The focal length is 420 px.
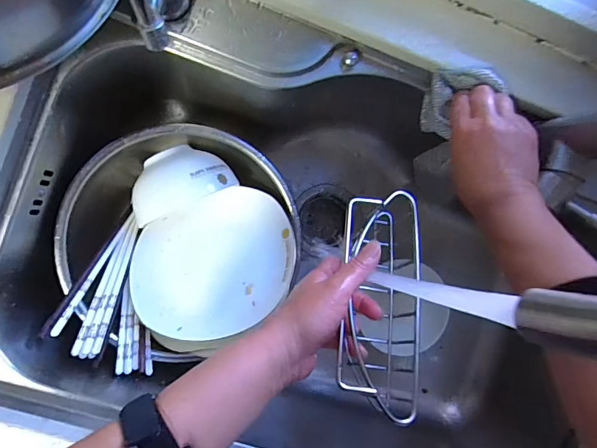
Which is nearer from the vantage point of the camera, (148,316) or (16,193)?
(16,193)

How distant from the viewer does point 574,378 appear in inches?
11.49

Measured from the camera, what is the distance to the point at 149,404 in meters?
0.290

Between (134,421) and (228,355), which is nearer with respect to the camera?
(134,421)

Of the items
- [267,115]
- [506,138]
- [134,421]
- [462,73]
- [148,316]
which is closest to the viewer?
[134,421]

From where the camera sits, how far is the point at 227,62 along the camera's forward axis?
41.9 cm

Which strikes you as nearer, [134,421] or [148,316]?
[134,421]

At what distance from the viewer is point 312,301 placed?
0.334 metres

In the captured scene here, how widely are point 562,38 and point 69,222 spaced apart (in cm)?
54.5

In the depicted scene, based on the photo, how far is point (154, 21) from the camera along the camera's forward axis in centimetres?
19.8

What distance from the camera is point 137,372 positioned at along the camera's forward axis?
467mm

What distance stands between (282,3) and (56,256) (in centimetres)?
35.8

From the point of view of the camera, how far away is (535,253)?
1.111 feet

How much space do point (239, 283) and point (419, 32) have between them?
1.102ft

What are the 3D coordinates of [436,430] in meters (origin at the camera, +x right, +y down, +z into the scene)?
(0.210, 0.315, 0.632)

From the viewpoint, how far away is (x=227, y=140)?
1.626ft

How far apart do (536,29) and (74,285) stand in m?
0.552

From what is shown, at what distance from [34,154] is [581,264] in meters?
0.485

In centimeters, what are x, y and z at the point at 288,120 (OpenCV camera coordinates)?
(-1.5, -15.4, 62.2)

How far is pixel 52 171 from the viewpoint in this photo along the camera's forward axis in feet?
1.425

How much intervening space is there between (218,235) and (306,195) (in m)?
0.162

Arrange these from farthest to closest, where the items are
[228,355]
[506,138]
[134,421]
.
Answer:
1. [506,138]
2. [228,355]
3. [134,421]

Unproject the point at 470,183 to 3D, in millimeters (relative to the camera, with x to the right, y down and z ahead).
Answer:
(160, -37, 387)
